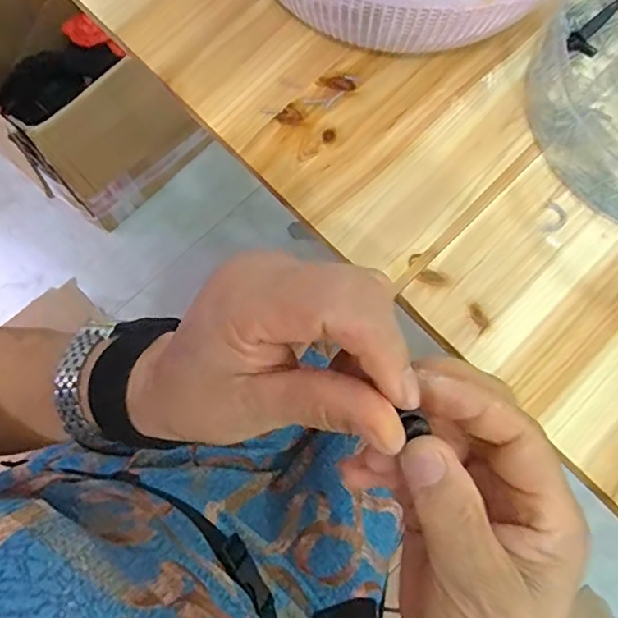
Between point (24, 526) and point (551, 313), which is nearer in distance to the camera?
point (24, 526)

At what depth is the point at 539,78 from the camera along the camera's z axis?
0.39 meters

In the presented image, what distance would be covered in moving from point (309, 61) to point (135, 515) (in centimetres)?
32.4

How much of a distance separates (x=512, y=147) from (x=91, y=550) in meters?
0.34

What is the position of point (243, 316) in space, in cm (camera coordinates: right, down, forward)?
(-2.2, 0.2, 19.2)

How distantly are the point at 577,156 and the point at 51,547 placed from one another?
0.37 metres

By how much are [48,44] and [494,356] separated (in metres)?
1.24

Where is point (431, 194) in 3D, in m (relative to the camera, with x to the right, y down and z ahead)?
(0.079, -0.074, 0.366)

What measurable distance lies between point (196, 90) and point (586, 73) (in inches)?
10.38

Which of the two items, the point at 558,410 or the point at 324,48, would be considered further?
the point at 324,48

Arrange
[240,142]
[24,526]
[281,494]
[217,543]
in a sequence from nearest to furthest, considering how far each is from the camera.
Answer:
[24,526] → [240,142] → [217,543] → [281,494]

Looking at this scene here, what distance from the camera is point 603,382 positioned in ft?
1.12

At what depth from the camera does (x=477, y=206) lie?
36.5 cm

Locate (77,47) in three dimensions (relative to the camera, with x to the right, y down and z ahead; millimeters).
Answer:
(-489, -554, 1171)

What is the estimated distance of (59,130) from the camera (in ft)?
2.66

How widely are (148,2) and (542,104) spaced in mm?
281

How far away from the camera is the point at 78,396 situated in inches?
10.18

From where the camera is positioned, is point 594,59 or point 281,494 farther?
point 281,494

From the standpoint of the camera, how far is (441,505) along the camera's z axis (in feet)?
0.63

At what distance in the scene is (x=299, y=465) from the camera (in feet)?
1.98

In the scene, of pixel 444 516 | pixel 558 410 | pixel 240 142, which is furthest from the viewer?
pixel 240 142

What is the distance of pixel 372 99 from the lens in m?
0.38

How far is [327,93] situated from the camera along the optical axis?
0.38m
